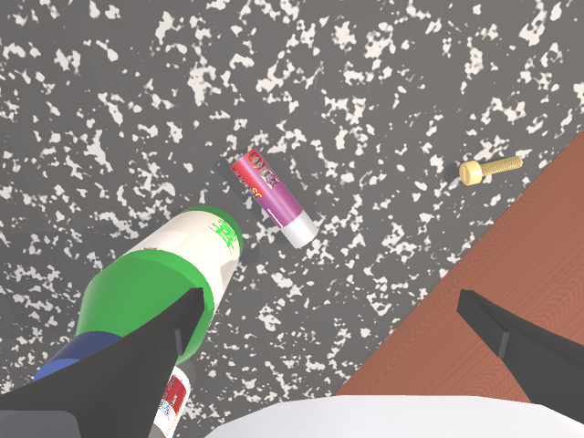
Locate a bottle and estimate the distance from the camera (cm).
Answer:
(156, 283), 12.4 cm

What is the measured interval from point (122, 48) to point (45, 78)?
5.5 cm

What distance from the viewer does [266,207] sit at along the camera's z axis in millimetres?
200

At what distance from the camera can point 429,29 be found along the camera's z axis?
0.608 feet

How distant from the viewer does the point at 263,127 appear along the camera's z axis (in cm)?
20.3

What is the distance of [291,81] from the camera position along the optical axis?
0.195 meters

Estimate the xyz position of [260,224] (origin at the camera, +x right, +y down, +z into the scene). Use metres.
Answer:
(-0.023, 0.004, 0.223)

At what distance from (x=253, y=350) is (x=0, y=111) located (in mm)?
247

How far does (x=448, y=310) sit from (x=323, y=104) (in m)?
0.650

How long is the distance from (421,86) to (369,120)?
3.7cm

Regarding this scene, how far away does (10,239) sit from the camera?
0.230m

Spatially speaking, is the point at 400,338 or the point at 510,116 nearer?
the point at 510,116

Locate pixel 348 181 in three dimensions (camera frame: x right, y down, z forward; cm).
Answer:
(3.9, -2.6, 21.3)

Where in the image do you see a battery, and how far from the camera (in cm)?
(275, 198), 19.6 cm

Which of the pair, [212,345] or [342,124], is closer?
[342,124]

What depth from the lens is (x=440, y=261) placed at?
9.00 inches

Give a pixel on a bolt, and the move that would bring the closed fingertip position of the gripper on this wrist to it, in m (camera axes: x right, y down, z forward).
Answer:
(475, 172), offset (0.101, -0.060, 0.077)

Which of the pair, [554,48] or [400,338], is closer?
[554,48]

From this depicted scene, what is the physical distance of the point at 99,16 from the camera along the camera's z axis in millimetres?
187

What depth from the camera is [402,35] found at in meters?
0.186
